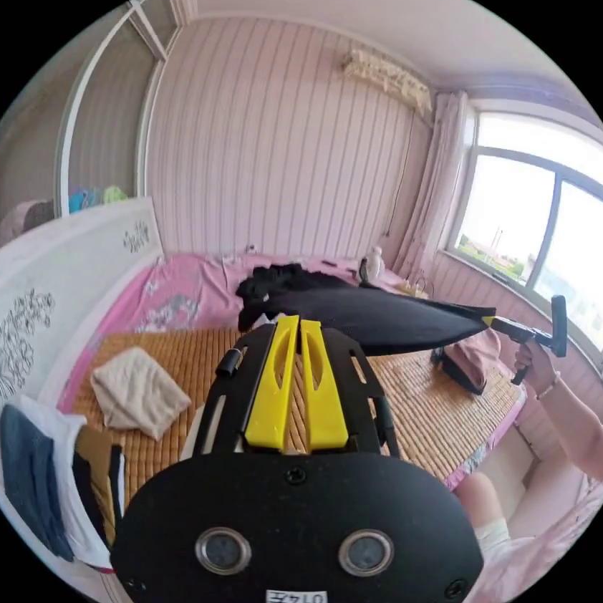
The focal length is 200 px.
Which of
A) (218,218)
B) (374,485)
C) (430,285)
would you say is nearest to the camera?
(374,485)

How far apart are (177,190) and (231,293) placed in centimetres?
114.6

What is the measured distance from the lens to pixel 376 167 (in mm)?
1780

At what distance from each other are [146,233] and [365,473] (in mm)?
1864

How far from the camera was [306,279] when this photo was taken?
1.50 m

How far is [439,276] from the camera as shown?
2042mm

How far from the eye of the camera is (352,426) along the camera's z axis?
6.1cm

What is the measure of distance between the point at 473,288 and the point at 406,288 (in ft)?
2.74

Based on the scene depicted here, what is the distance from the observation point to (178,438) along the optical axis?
0.42 metres

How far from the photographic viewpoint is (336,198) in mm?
1897

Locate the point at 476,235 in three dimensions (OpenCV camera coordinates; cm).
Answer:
(191.8, -76.4, 166.4)

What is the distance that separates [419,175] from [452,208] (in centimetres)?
56.2

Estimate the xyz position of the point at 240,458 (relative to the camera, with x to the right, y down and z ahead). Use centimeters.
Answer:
(-1.8, 4.5, 4.6)

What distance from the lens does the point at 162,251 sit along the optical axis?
5.258 feet

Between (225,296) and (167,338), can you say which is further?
(225,296)

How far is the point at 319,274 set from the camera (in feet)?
5.40

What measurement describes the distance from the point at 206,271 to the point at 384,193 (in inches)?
77.75

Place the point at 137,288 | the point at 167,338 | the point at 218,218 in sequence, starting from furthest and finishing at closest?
the point at 218,218, the point at 137,288, the point at 167,338

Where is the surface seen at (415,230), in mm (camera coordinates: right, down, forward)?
(1370, -886, 2157)

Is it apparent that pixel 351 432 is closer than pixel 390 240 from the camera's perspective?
Yes

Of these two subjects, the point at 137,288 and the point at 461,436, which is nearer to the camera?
the point at 461,436

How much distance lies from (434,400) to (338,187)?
1948 mm

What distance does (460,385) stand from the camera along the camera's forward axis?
0.75 m
